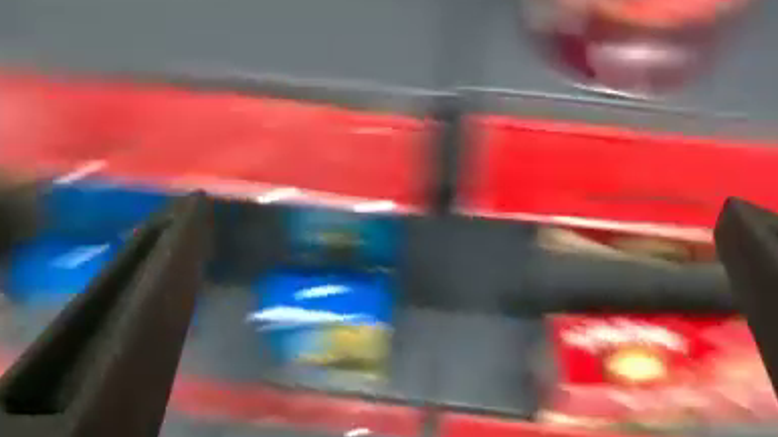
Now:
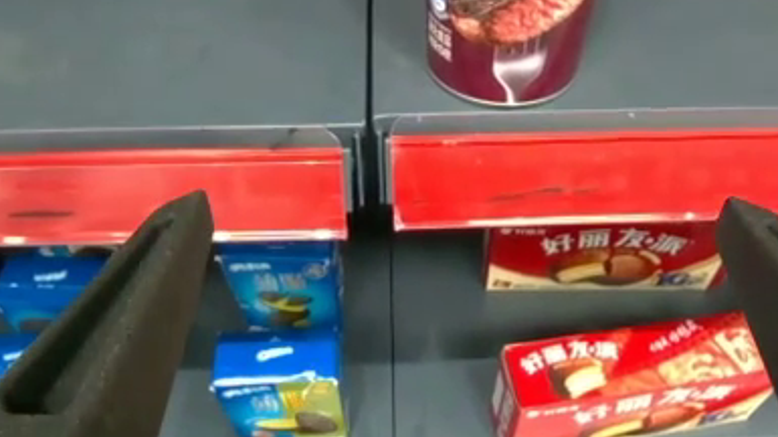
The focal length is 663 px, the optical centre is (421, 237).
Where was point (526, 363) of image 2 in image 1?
[573, 337]
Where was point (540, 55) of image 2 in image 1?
[669, 40]
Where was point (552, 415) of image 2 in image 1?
[594, 394]
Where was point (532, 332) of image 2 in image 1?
[588, 302]
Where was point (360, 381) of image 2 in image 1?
[403, 324]
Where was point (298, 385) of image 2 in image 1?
[335, 327]
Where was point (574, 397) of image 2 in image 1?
[623, 382]
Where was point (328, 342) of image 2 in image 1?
[372, 285]
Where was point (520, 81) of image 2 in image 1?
[638, 66]
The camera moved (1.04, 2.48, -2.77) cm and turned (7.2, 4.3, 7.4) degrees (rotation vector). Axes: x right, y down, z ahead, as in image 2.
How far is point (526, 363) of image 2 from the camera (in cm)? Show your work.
In image 1: (573, 337)
Lens distortion: small
With the camera's turn undone = (573, 337) rotated by (-7.2, -4.3, -7.4) degrees = (542, 404)
Shift in y = 404 - 363 = 41 px
Pixels from centre = 404 - 237 = 167 px
Depth = (focal length · move down - pixels from centre · move ahead) / shift = (663 · 2.48 - 167 · (-2.77)) / 41 = (1644.24 - (-462.59)) / 41 = 2106.83 / 41 = 51.4 cm
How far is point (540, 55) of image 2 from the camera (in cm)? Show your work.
In image 1: (669, 40)
Lens distortion: small
With the camera's turn undone = (669, 40) rotated by (-7.2, -4.3, -7.4) degrees = (587, 106)
Shift in y = 106 - 55 = 51 px
Pixels from centre = 106 - 237 = -131 px
Depth = (focal length · move down - pixels from centre · move ahead) / shift = (663 · 2.48 - (-131) · (-2.77)) / 51 = (1644.24 - 362.87) / 51 = 1281.37 / 51 = 25.1 cm
